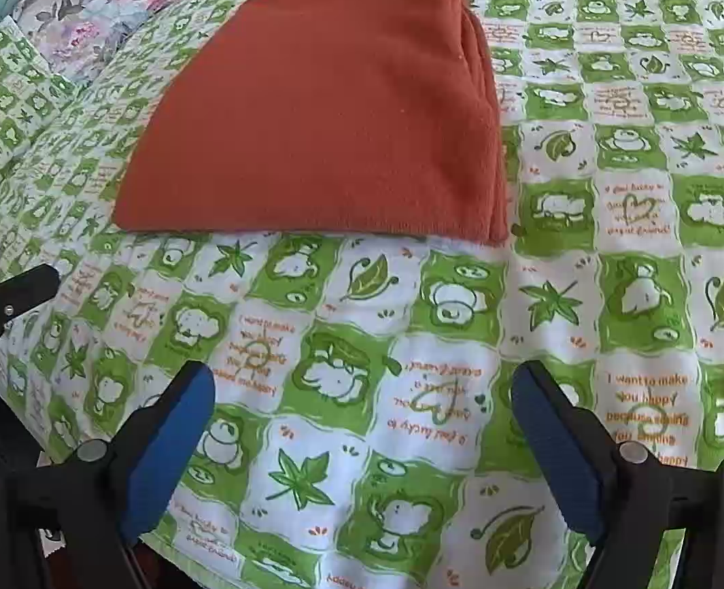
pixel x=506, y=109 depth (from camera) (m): 0.23
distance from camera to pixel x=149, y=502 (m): 0.07
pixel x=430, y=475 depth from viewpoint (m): 0.14
